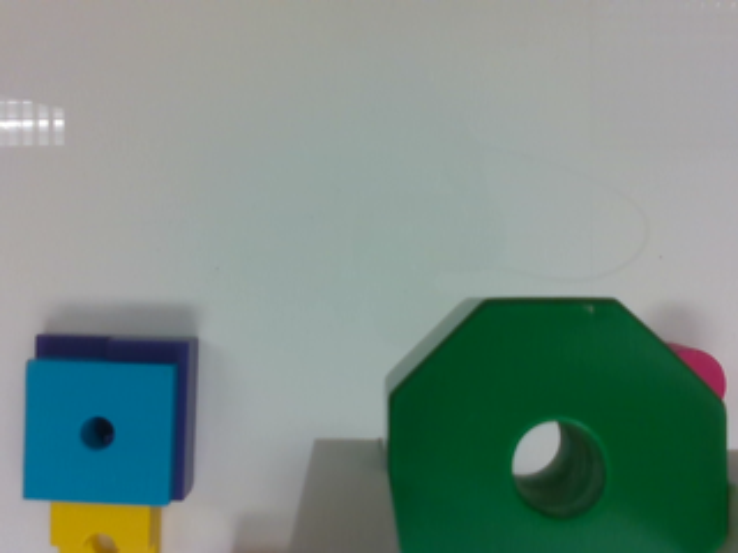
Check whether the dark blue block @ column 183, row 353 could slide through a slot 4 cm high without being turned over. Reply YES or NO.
YES
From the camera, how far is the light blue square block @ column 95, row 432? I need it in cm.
35.2 cm
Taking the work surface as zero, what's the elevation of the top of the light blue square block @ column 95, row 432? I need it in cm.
2.8 cm
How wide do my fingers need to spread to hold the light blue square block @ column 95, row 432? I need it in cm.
7.0 cm
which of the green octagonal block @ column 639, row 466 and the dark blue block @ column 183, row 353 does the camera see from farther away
the dark blue block
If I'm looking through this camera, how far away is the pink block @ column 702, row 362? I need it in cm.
34.0 cm
